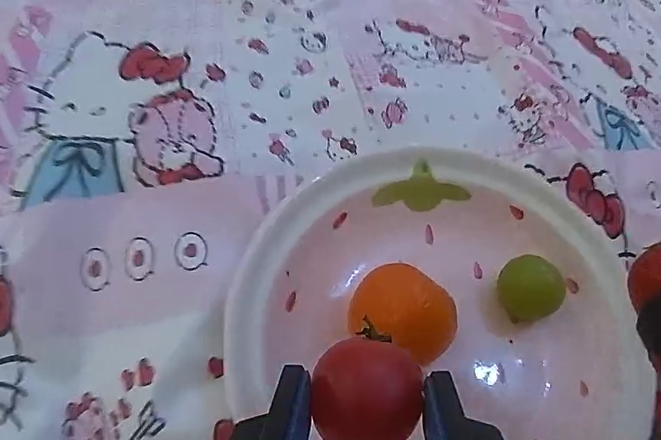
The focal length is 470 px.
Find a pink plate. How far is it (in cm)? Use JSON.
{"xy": [567, 386], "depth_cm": 21.1}
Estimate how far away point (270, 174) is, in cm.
21.0
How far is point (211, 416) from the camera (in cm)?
17.0
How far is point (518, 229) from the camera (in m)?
0.235
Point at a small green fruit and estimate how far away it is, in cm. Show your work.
Position in the image: (529, 281)
Opposite edges: (517, 256), (542, 317)
Size in the image = √((542 − 517)² + (317 − 256)²) = 66 px
True size ≈ 3.1 cm
Depth = focal length × true size / size in the image = 470 × 3.1 / 66 = 22.1 cm
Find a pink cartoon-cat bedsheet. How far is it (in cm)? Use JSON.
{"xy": [159, 37], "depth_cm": 24.1}
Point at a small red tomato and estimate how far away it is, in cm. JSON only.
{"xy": [368, 382], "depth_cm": 11.4}
